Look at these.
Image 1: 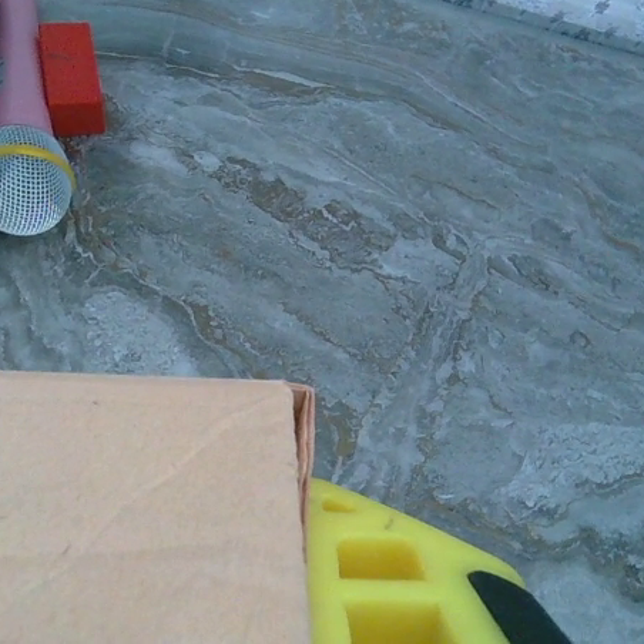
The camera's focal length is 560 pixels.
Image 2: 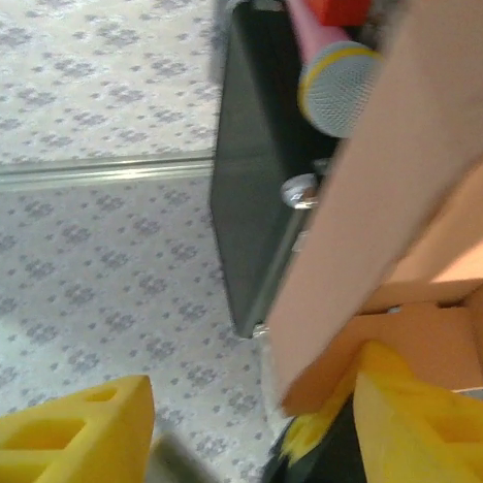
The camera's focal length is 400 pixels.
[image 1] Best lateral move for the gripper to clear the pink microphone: right.
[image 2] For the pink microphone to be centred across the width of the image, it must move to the left.
